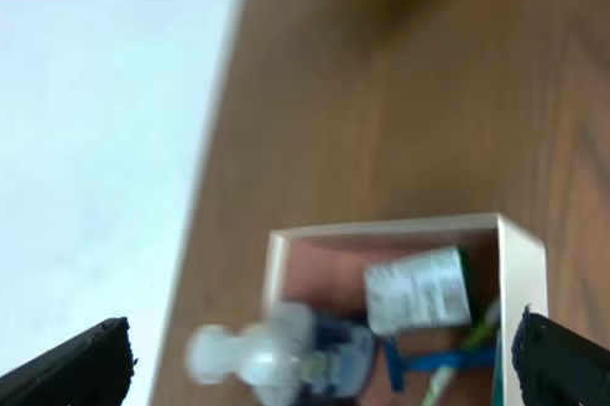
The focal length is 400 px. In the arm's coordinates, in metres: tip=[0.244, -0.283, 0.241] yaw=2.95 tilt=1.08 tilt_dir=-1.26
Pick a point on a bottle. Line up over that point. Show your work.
Bottle: at (302, 354)
Going straight down, the gripper lands at: (561, 363)
Error right in the image ≈ -0.145 m
Error up in the image ≈ 0.007 m
Image right, in the arm's axes = (cos(yaw), sin(yaw)) = (cos(2.95), sin(2.95)) = (-0.982, 0.190)
Image up, in the arm's axes = (-sin(yaw), cos(yaw)) = (-0.190, -0.982)
Move = error right × image right + error up × image up = -0.145 × (-0.982, 0.190) + 0.007 × (-0.190, -0.982) = (0.141, -0.034) m
Goal = tip + move = (0.244, -0.283) + (0.141, -0.034) = (0.385, -0.317) m
Distance to move = √(0.141² + (-0.034)²) = 0.145 m
Lined up already (within 0.02 m)? 0.145 ≥ 0.02, so no
